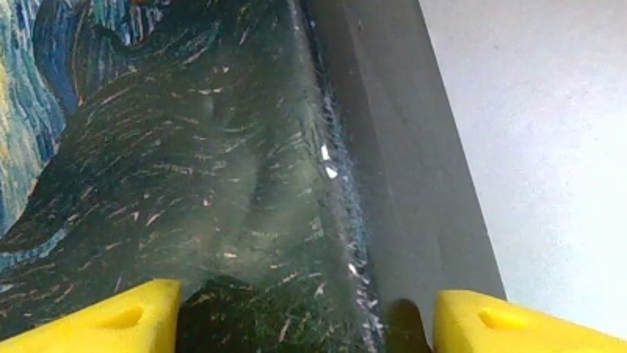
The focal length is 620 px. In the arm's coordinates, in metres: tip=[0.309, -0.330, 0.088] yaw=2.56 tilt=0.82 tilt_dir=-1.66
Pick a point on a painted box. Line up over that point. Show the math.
Painted box: pixel (39, 30)
Spot straight below the gripper: (316, 321)
Offset right in the picture ~ -0.062 m
Offset up in the picture ~ 0.056 m
Picture right, in the arm's axes = (cos(yaw), sin(yaw)) = (cos(2.56), sin(2.56)) = (-0.836, 0.549)
Picture up, in the arm's axes = (-sin(yaw), cos(yaw)) = (-0.549, -0.836)
Move = offset right * picture right + offset up * picture up = -0.062 * (-0.836, 0.549) + 0.056 * (-0.549, -0.836) = (0.021, -0.081) m
Goal = tip + move = (0.309, -0.330) + (0.021, -0.081) = (0.330, -0.411) m
Length of the move = sqrt(0.021**2 + (-0.081)**2) = 0.084 m
Lined up before the move (within 0.02 m)? 0.084 >= 0.02, so no
